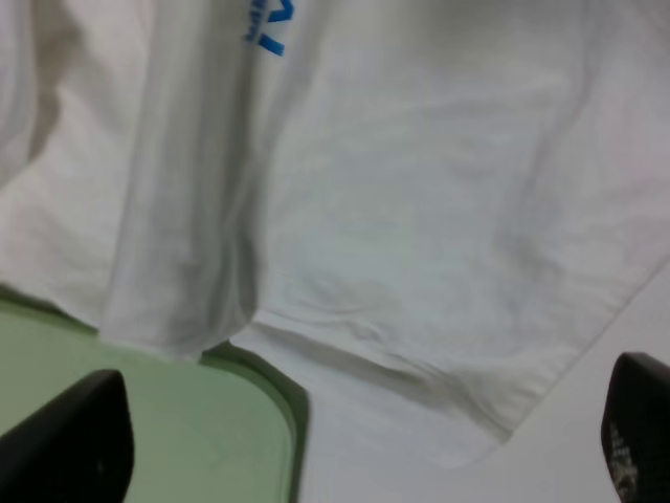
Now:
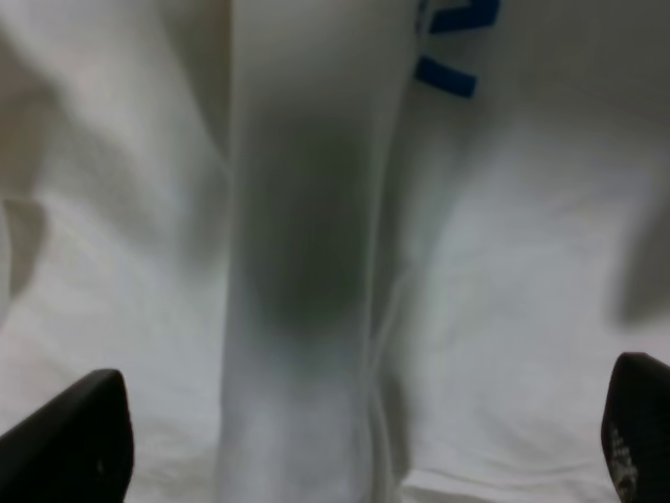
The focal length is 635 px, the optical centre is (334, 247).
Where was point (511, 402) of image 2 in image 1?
[318, 261]
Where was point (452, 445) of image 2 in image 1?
[284, 292]
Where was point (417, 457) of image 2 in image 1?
[262, 299]
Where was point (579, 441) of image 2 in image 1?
[357, 293]
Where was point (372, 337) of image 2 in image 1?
[239, 206]
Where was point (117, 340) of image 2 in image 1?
[86, 195]
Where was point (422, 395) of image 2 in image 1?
[267, 252]
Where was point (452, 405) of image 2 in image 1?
[285, 260]
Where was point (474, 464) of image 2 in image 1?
[297, 307]
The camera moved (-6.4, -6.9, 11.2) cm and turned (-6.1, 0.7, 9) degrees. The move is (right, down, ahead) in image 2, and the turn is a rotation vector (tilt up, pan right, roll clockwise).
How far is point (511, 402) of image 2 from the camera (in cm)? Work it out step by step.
Match in image 1: (318, 261)
Lens distortion: small
Without the rotation = (318, 261) rotated by (6.1, -0.7, -9) degrees = (307, 196)
Disparity in y = 196 - 402 = -206 px
Pixels from centre = 196 - 247 = -51 px
Depth = (focal length × move down - pixels from centre × move ahead) / disparity = (635 × (-6.9) - (-51) × 11.2) / (-206) = (-4381.5 - (-571.2)) / (-206) = -3810.3 / (-206) = 18.5 cm
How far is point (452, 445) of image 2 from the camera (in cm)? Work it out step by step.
Match in image 1: (284, 292)
Lens distortion: small
Without the rotation = (284, 292) rotated by (6.1, -0.7, -9) degrees = (279, 232)
Disparity in y = 232 - 445 = -213 px
Pixels from centre = 232 - 247 = -15 px
Depth = (focal length × move down - pixels from centre × move ahead) / disparity = (635 × (-6.9) - (-15) × 11.2) / (-213) = (-4381.5 - (-168)) / (-213) = -4213.5 / (-213) = 19.8 cm
